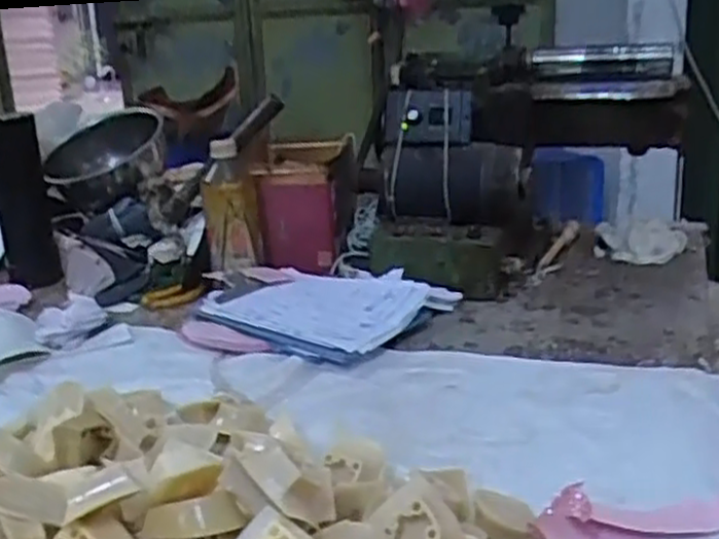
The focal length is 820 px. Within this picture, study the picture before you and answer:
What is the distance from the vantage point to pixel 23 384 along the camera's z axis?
73.2 centimetres

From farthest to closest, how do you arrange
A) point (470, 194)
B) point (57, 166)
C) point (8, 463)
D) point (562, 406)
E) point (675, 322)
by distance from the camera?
point (57, 166) → point (470, 194) → point (675, 322) → point (562, 406) → point (8, 463)

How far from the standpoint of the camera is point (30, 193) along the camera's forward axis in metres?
1.011

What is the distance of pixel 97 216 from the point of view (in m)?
1.098

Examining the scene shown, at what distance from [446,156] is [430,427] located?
0.325 m

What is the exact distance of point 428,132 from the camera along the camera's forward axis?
878 millimetres

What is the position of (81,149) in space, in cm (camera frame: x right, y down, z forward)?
(-39.4, -17.0, 115.5)

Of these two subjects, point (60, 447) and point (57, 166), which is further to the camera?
point (57, 166)

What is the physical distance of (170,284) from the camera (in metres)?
1.013

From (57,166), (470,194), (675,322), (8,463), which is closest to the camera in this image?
(8,463)

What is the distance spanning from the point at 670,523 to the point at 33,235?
0.822m

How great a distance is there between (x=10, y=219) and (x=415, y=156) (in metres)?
0.515

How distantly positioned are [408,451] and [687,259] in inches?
22.06

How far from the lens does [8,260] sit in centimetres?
104.3

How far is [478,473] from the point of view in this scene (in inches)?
23.40

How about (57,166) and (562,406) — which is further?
(57,166)

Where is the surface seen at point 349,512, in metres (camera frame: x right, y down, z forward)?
(-0.007, 0.154, 0.517)

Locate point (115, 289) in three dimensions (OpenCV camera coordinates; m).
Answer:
(-0.299, 0.025, 0.998)

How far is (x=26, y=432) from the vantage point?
1.994 feet

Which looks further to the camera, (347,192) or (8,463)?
(347,192)

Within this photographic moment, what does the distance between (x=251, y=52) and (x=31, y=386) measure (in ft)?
6.292

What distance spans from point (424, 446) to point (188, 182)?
585mm

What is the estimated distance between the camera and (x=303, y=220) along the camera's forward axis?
0.965 meters
